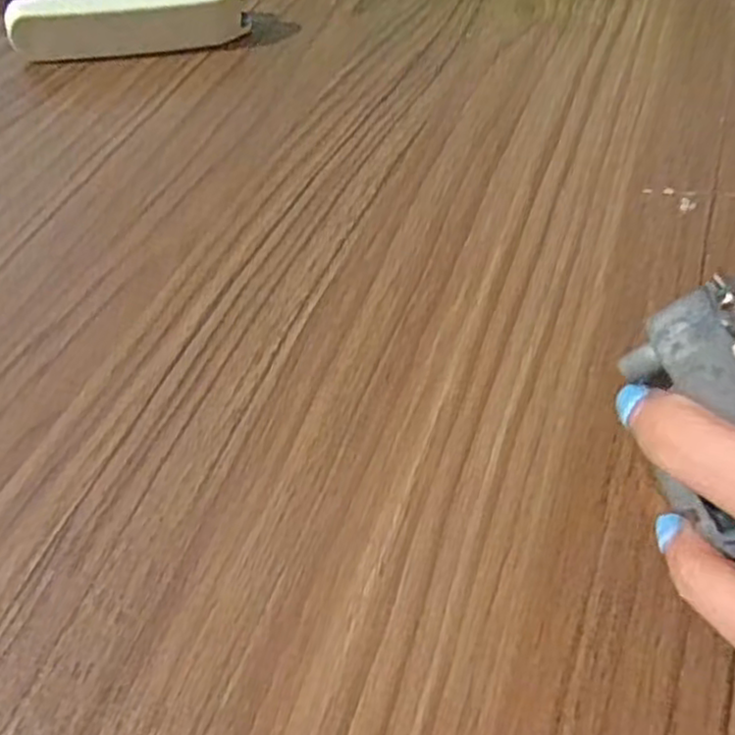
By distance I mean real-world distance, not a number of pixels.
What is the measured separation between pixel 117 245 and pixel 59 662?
0.12 m

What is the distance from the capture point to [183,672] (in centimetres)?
14.2

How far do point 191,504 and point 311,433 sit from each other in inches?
1.38

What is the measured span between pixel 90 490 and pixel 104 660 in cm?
4.0

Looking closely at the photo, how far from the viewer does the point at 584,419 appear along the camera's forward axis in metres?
0.19

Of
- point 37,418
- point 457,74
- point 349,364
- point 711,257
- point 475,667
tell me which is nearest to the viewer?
point 475,667

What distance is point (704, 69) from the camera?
0.31m

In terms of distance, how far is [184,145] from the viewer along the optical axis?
0.24m

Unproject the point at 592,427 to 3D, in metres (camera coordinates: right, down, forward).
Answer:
(0.059, 0.016, 0.189)

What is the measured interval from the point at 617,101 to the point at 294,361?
180 mm

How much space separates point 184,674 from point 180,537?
0.097 feet

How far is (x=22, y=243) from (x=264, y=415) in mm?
96

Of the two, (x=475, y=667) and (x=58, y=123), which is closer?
(x=475, y=667)

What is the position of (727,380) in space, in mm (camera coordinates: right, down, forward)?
(60, 2, 122)

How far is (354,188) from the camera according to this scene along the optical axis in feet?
0.77

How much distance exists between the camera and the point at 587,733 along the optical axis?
14.5 centimetres

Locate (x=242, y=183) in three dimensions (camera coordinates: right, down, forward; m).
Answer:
(-0.042, -0.062, 0.232)

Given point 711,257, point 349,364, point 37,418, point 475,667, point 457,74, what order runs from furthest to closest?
point 457,74 > point 711,257 > point 349,364 > point 37,418 > point 475,667

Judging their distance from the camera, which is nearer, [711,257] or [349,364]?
[349,364]

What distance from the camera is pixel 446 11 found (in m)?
0.31

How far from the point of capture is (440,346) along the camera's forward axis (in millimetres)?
200

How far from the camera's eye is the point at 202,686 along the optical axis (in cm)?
14.1

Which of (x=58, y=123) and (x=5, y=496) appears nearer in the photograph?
(x=5, y=496)
